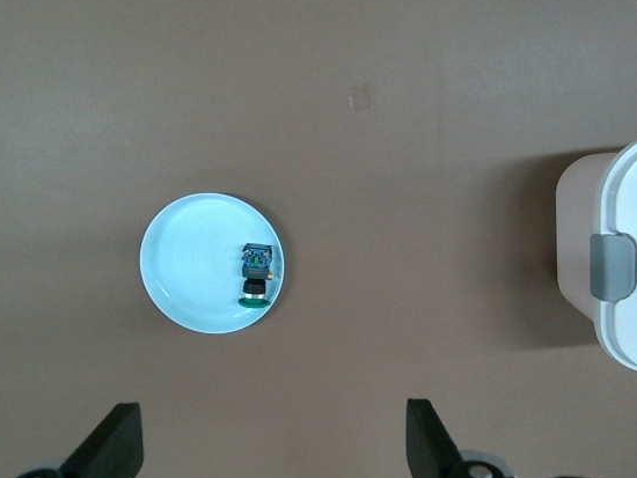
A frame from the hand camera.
camera-nearest of pixel column 592, row 449 and pixel column 598, row 258	Pixel column 598, row 258.
farther from lens, pixel column 601, row 218 or pixel column 226, row 307	Pixel column 226, row 307.
pixel column 88, row 328 observed depth	59.7 cm.
pixel column 191, row 242 distance from lens	57.2 cm.
